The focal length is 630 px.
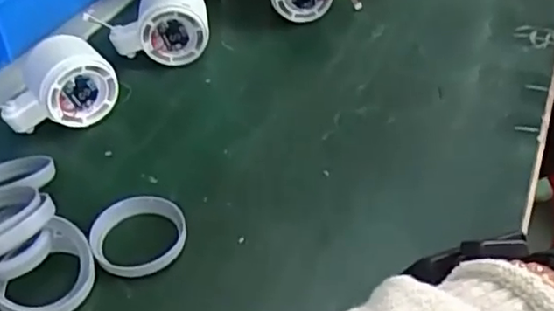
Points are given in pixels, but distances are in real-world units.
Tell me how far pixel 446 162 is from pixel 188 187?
18.7 cm

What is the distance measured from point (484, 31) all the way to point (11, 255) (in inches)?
17.46

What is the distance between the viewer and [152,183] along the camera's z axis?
0.450 metres

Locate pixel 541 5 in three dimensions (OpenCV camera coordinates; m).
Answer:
(0.258, -0.147, 0.609)

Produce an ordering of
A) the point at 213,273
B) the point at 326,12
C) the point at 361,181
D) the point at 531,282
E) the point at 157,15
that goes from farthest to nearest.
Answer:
the point at 326,12
the point at 157,15
the point at 361,181
the point at 213,273
the point at 531,282

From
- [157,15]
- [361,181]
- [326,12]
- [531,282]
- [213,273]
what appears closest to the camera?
[531,282]

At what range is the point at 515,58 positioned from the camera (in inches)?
21.44

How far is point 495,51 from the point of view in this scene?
55.5 centimetres

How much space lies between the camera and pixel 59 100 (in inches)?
18.92

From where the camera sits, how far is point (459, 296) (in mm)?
238

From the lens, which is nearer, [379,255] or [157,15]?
[379,255]

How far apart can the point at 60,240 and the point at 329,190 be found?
0.588 ft

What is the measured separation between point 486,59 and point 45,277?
1.290ft

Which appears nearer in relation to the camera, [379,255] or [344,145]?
[379,255]

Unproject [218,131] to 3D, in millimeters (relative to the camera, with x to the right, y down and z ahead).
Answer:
(-45, -18, 485)

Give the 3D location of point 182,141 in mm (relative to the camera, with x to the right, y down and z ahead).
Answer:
(-72, -10, 481)

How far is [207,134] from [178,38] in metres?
0.109

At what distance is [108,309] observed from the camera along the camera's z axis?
14.76 inches

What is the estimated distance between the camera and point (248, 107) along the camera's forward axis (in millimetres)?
507

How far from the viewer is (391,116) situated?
493mm

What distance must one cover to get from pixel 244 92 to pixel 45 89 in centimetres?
15.5

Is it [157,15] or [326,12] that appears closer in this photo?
[157,15]

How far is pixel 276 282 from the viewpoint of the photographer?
38.3 cm
